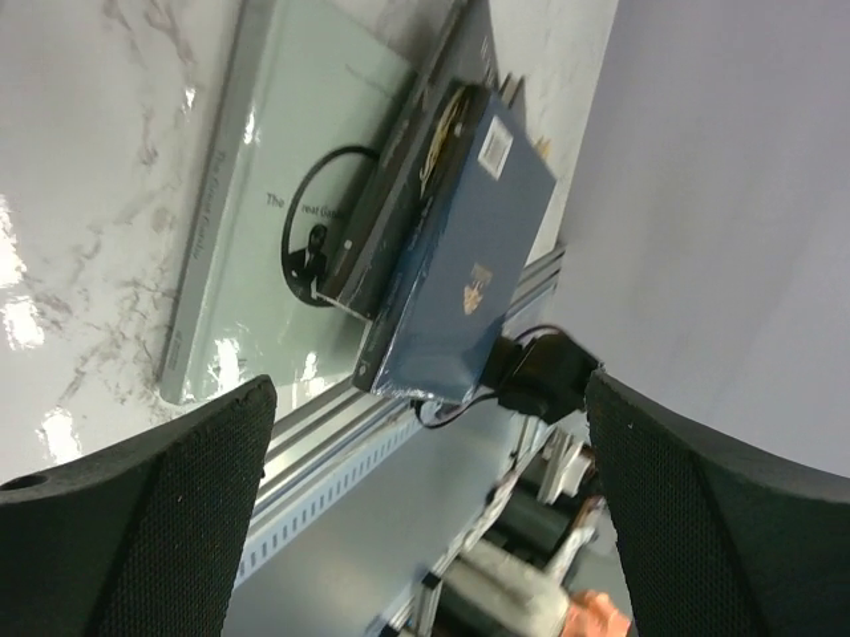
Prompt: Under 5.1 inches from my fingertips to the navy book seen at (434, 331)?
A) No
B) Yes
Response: A

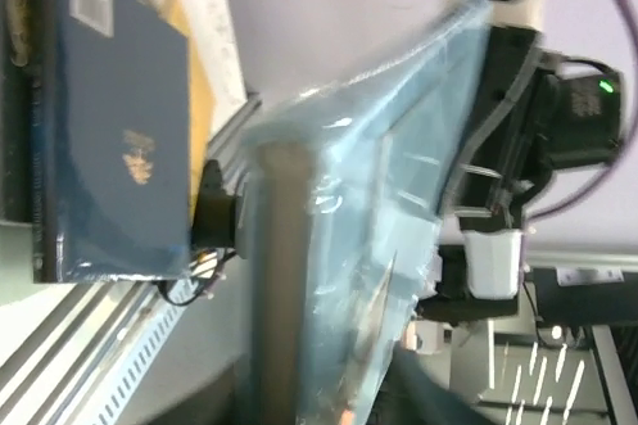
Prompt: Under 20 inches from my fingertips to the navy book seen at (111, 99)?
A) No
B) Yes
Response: B

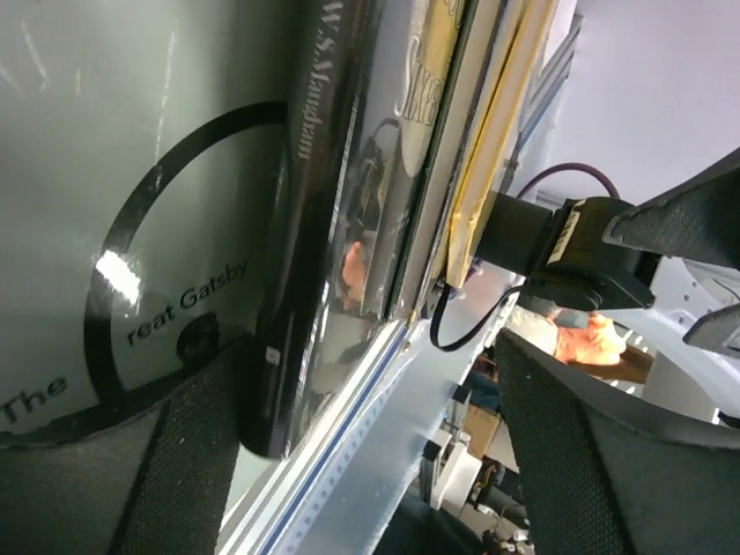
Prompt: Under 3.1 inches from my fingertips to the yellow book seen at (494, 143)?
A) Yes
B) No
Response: B

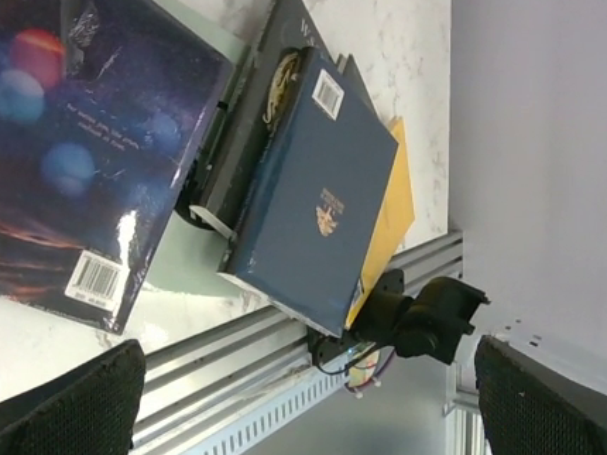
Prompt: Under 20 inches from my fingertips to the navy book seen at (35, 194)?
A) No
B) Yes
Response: B

